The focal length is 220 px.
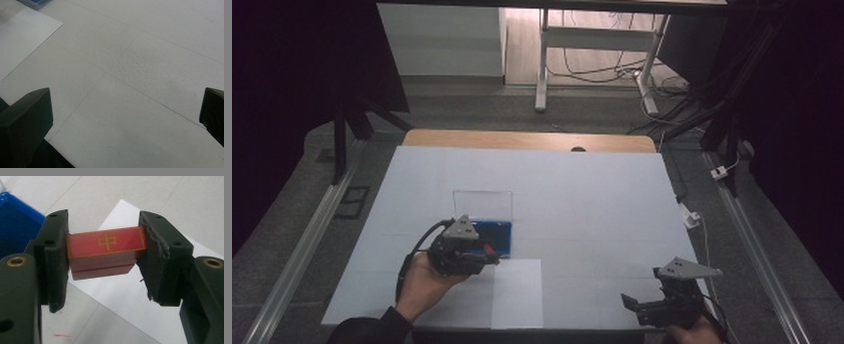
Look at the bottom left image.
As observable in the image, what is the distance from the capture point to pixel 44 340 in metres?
0.161

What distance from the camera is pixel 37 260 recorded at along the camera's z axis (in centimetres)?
8.0

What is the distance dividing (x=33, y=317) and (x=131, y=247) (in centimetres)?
5.7

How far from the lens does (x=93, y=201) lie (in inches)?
8.63

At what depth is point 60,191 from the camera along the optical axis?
0.217 metres

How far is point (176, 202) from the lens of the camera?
0.238 meters

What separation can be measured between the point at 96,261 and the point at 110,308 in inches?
3.46

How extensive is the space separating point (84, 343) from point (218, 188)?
222mm

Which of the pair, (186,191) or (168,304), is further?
(186,191)

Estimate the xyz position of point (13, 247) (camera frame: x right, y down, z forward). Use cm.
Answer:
(-8.1, -1.0, 17.0)

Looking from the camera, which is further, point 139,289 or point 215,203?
point 215,203

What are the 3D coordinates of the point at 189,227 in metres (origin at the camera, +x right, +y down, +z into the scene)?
(0.077, -0.033, 0.227)

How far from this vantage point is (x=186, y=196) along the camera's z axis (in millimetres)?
244

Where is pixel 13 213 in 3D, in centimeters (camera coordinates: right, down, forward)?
(-8.7, -4.1, 18.2)

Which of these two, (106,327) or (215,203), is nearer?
(106,327)

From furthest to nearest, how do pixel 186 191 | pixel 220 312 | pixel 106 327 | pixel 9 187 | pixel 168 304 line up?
pixel 186 191 → pixel 9 187 → pixel 106 327 → pixel 168 304 → pixel 220 312

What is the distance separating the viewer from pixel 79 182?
22.6 centimetres

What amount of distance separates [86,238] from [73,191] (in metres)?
0.140

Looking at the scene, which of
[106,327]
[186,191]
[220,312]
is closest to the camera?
[220,312]

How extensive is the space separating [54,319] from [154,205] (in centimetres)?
15.0

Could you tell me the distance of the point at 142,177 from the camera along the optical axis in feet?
0.802

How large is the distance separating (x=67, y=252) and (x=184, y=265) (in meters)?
0.047

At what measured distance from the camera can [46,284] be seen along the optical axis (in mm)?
83
